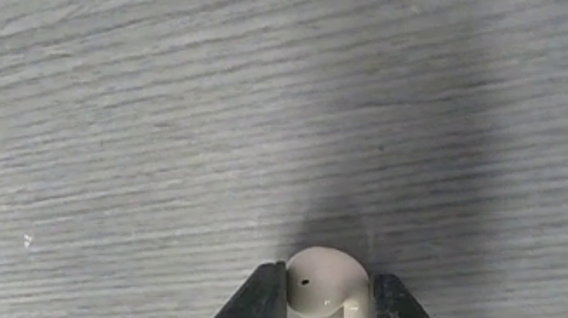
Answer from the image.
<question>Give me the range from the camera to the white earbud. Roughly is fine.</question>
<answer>From the viewpoint of this photo, the white earbud is 6 in away.</answer>
